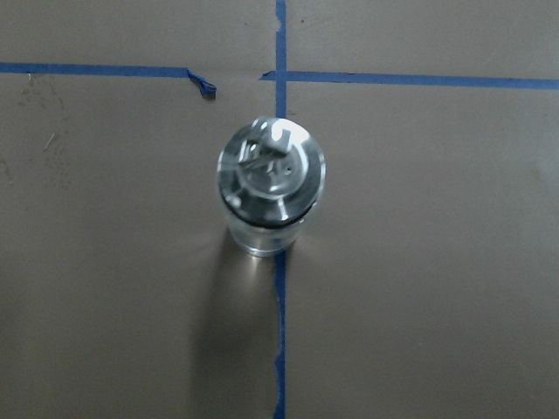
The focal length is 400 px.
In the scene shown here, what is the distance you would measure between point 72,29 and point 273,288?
299 mm

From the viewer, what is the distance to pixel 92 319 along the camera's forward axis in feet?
1.085

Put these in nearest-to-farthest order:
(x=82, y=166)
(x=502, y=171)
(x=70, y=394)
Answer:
(x=70, y=394) < (x=82, y=166) < (x=502, y=171)

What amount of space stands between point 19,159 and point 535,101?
1.583 ft

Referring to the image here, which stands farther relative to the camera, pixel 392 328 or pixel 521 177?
pixel 521 177

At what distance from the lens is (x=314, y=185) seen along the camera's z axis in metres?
0.209

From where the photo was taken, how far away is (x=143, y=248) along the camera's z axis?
343mm

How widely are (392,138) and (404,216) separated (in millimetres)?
75

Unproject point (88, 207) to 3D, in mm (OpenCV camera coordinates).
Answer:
(-164, -1, 345)

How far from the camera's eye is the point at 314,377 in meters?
0.337

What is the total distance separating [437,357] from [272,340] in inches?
5.64

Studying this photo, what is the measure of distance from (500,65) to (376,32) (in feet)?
0.418

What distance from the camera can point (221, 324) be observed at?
338 mm

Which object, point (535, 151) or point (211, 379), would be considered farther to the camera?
point (535, 151)

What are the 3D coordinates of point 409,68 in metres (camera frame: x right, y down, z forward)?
(0.125, -0.135, 0.391)

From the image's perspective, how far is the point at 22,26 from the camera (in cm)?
36.7

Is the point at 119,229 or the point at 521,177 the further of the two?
the point at 521,177

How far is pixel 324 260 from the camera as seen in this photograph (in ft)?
1.159

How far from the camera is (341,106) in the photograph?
1.243ft

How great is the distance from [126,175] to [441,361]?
316mm

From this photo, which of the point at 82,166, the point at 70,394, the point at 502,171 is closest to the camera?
the point at 70,394

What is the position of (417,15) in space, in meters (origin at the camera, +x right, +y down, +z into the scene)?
(0.137, -0.192, 0.402)

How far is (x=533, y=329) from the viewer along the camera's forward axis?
14.10 inches
